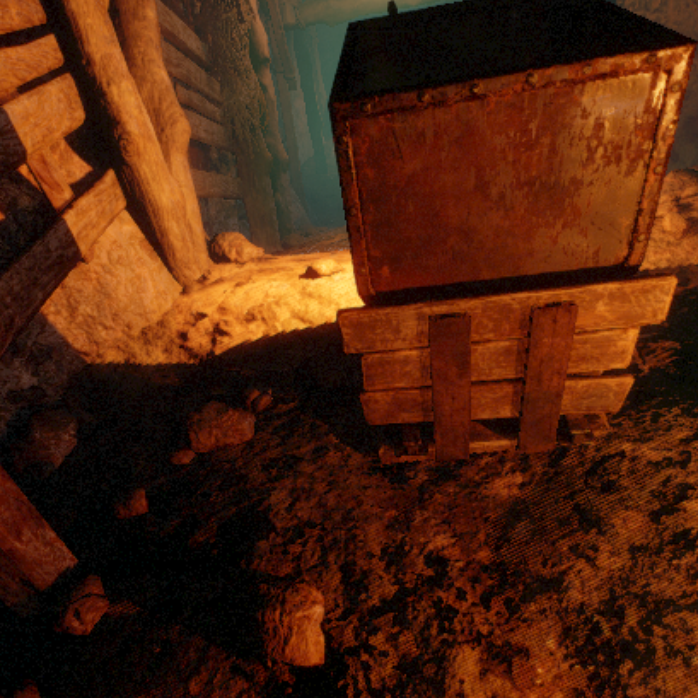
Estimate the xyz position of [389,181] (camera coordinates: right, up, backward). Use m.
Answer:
(0.13, 0.54, -1.91)

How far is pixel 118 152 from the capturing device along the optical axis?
11.7 feet

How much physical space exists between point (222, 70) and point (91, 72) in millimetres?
3764

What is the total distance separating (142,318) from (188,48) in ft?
11.0

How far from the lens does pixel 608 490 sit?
2.20m

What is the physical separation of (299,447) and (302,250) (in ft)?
13.0

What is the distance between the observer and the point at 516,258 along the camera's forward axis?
2054 millimetres

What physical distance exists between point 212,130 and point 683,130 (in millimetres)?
5308

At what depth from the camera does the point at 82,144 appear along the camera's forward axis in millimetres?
3748

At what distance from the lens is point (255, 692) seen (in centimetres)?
169

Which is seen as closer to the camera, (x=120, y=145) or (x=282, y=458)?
(x=282, y=458)

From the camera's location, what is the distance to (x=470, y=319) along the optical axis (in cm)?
203

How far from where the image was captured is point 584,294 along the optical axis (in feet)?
6.55

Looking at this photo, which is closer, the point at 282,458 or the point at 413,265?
the point at 413,265

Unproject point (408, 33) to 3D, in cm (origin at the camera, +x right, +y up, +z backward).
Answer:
(29, 153, -294)

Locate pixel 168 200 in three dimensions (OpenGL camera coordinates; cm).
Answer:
(-125, 99, -389)

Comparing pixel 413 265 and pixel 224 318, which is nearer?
pixel 413 265

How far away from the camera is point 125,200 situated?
3.80 meters

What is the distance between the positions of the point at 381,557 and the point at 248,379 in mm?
1428

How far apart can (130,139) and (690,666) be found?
382cm

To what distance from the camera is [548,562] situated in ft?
6.55

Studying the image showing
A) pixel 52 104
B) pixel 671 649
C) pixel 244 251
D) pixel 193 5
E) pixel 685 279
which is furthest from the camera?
pixel 193 5

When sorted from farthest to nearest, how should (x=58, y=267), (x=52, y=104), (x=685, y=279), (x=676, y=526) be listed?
1. (x=685, y=279)
2. (x=52, y=104)
3. (x=58, y=267)
4. (x=676, y=526)
